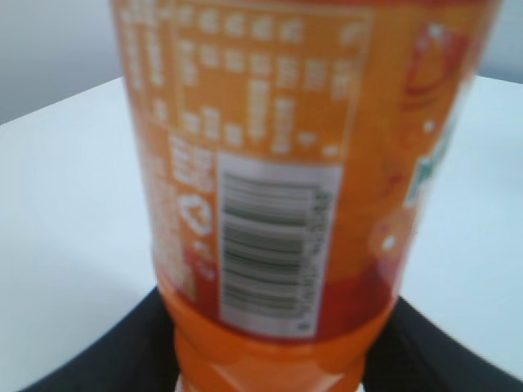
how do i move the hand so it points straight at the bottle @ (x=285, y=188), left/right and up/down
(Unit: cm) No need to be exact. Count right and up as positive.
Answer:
0, 5
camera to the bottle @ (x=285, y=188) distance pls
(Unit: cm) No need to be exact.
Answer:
5
